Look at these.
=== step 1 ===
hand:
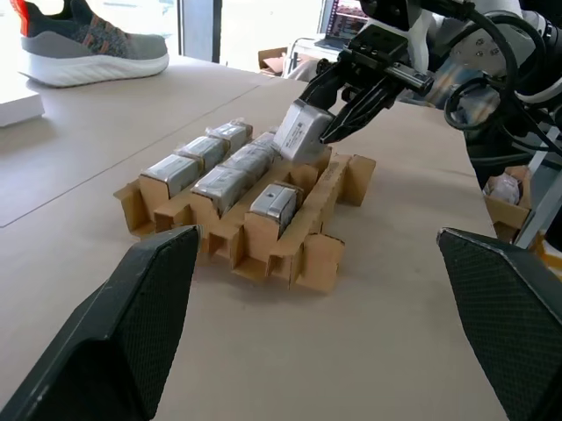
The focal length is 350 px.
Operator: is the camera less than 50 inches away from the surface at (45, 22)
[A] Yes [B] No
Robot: A
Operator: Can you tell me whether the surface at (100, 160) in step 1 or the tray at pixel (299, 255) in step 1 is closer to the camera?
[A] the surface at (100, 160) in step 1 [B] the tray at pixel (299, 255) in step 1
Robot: B
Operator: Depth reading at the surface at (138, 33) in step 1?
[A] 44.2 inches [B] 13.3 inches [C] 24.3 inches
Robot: C
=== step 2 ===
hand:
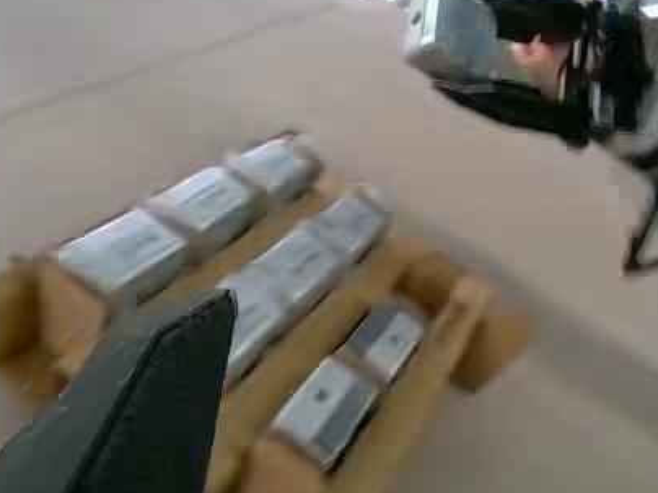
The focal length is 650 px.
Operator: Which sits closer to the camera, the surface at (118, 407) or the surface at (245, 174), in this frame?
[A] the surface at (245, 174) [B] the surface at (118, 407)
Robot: B
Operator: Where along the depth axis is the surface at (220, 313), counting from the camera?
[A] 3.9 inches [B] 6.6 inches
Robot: A
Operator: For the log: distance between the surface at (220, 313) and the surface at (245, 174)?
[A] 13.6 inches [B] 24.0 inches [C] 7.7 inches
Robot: C
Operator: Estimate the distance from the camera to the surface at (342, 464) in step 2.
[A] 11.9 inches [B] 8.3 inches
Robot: B
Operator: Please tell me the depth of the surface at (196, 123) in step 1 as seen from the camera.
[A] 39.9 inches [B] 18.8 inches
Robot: B
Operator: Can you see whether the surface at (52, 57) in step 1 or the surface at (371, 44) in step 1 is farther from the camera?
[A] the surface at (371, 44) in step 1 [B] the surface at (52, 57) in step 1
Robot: B
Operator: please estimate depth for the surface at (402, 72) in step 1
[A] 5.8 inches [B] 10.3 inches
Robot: B
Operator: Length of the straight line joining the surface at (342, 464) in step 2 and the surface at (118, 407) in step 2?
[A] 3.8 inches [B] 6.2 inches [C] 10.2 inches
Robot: B
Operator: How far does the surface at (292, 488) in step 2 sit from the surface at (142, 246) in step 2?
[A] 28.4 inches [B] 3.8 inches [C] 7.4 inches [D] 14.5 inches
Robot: B
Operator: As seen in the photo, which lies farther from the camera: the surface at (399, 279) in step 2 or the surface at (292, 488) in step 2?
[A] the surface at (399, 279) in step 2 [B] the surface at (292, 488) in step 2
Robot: A
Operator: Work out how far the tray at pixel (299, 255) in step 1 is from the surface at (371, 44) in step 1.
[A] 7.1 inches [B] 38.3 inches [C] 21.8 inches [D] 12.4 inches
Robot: A
